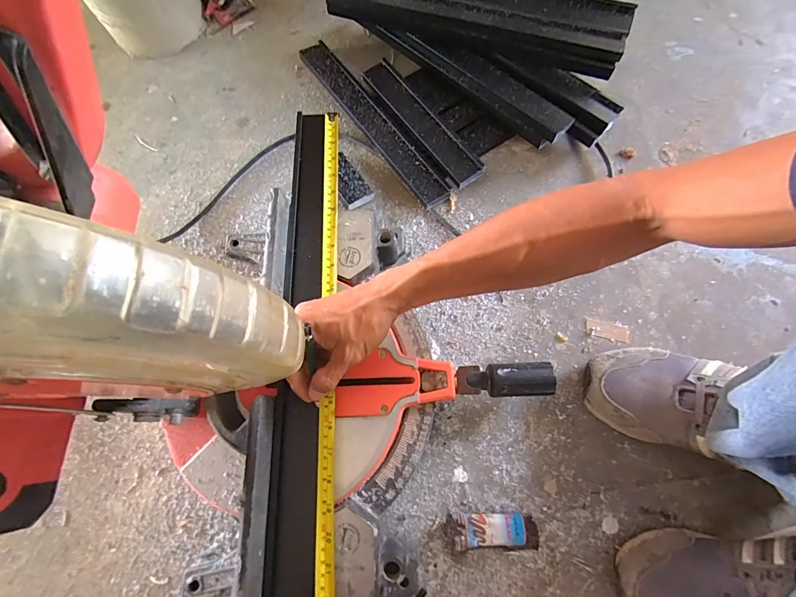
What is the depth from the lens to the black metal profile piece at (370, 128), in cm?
61.1
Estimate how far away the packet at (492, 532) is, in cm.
43.1
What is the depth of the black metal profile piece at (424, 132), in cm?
58.3
